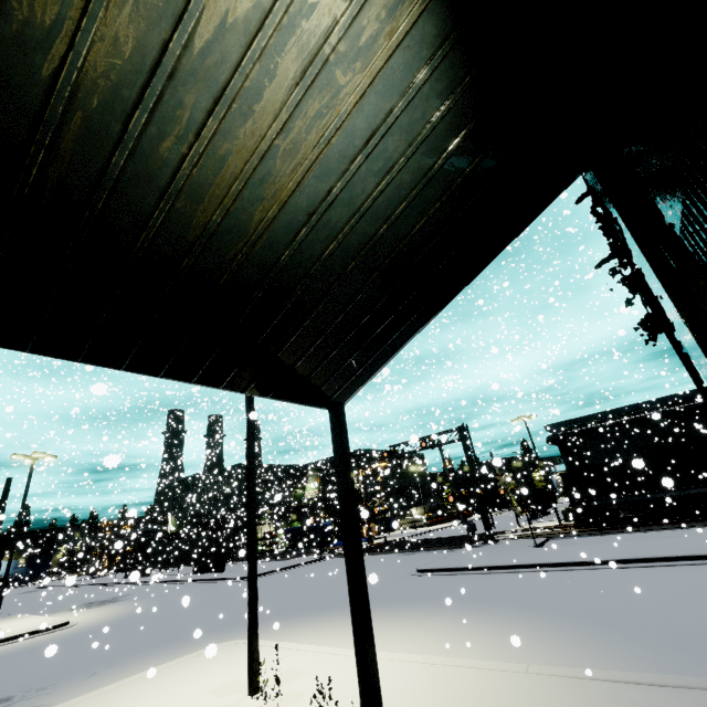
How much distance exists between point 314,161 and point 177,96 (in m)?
1.38

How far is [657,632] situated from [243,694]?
370 inches

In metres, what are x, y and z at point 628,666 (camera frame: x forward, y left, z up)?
(6.87, -5.33, -6.08)

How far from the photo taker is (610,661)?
7.17 metres

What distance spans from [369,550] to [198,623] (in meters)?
21.4

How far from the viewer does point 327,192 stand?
13.7 feet

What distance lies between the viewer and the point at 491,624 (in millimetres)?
10250

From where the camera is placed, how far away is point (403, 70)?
3609 millimetres

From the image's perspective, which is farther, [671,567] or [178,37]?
[671,567]

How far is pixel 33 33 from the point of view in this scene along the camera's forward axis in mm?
2457

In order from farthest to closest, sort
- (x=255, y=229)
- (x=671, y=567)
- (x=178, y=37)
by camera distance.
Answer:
(x=671, y=567), (x=255, y=229), (x=178, y=37)

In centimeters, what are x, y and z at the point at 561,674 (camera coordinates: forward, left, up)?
(632, -372, -573)

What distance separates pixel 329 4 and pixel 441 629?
540 inches

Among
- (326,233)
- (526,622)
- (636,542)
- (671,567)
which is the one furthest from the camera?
(636,542)

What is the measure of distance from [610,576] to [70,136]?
19.2 meters

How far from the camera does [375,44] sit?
3352 millimetres

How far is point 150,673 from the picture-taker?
7164 mm

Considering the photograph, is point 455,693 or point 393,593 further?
point 393,593

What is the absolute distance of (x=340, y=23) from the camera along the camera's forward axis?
313 cm

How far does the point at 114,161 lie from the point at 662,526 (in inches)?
1220

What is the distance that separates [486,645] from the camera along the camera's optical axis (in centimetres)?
884

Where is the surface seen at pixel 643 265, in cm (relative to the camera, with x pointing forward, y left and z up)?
(477, -391, 118)

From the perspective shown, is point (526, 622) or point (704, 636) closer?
point (704, 636)
